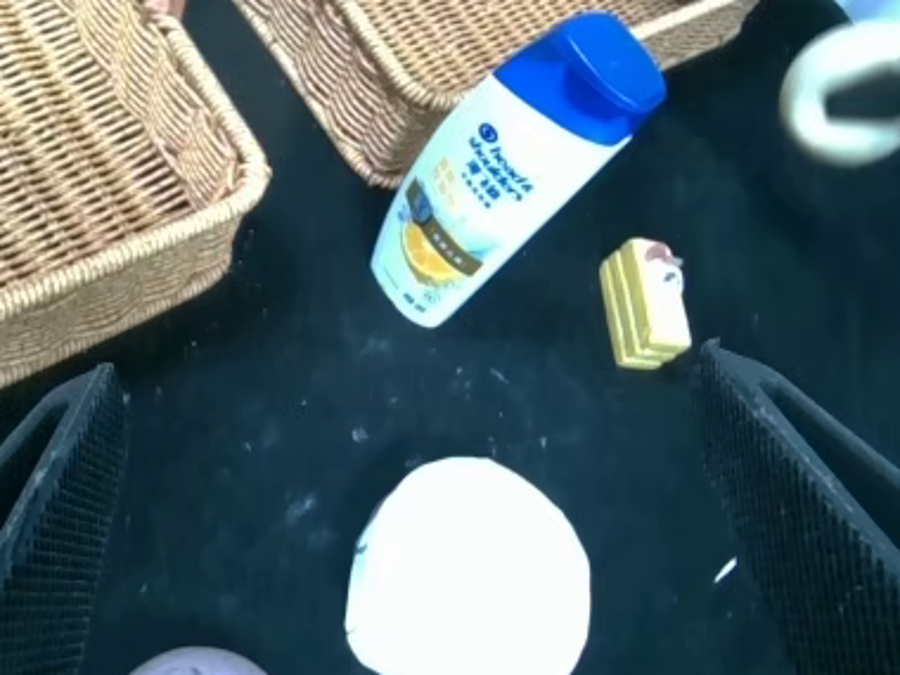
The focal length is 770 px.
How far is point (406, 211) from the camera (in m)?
0.35
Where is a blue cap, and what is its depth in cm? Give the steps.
Location: (583, 76)
Endpoints: (543, 35), (638, 124)
Span in pixels = sqrt((638 - 543)^2 + (124 - 35)^2) = 130 px
Physical span: about 4.6 cm
Depth = focal length * physical span / span in pixels = 770 * 4.6 / 130 = 27.2 cm
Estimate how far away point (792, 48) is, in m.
0.61
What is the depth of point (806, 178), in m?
0.55
